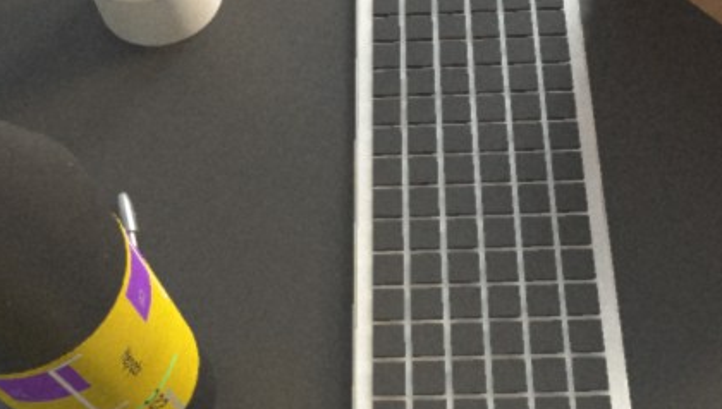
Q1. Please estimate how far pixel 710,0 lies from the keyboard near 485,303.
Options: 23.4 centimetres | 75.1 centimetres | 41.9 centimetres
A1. 23.4 centimetres

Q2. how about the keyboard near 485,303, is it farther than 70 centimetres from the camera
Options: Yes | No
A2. No

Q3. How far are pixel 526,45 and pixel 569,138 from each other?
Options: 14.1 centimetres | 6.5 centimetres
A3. 6.5 centimetres

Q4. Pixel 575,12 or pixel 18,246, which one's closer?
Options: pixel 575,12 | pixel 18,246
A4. pixel 18,246

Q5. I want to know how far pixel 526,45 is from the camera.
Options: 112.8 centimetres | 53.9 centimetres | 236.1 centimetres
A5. 53.9 centimetres

